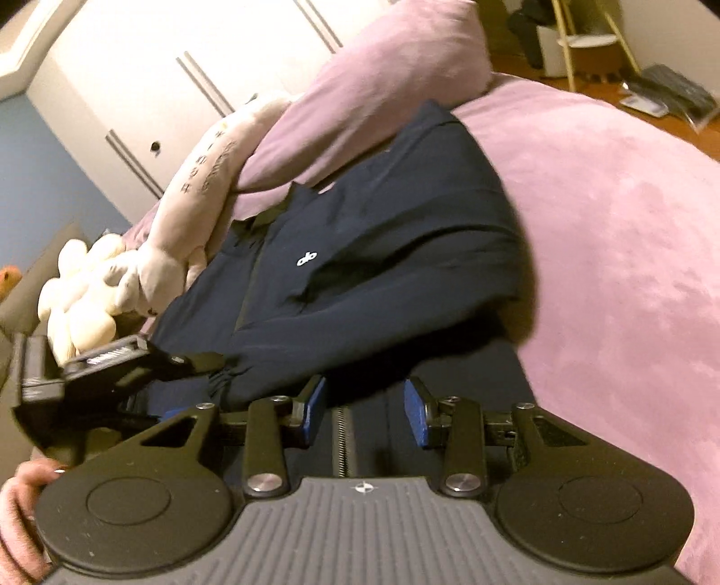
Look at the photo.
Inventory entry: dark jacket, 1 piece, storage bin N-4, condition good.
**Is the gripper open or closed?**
It is open.

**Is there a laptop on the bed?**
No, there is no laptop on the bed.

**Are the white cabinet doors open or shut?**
The white cabinet doors are shut.

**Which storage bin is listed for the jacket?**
Bin N-4

**So how far away from us is the zipper near (343,432) in this picture? Roughly is fine.**
About 20 centimetres

